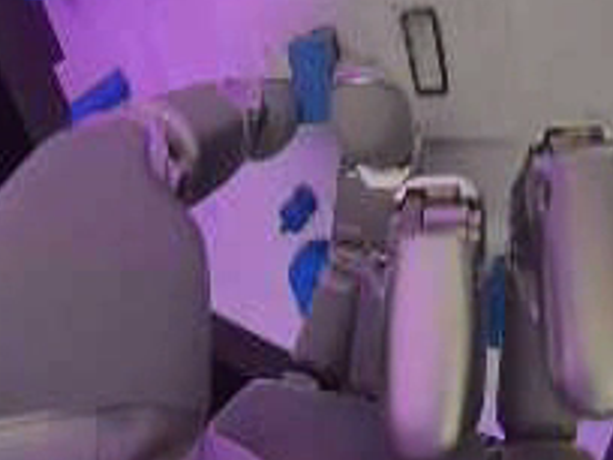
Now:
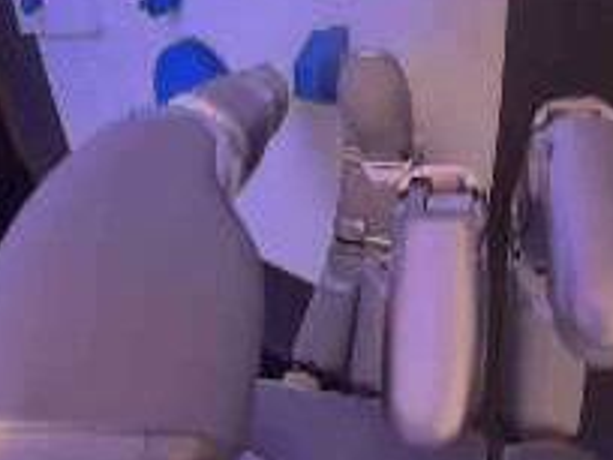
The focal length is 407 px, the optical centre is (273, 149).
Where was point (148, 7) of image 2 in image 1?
[288, 226]
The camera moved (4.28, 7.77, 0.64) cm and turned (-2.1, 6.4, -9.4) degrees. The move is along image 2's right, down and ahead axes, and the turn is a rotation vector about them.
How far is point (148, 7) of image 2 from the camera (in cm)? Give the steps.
Match in image 1: (288, 226)
Lens distortion: too large to triangulate
Depth ≈ 18.9 cm
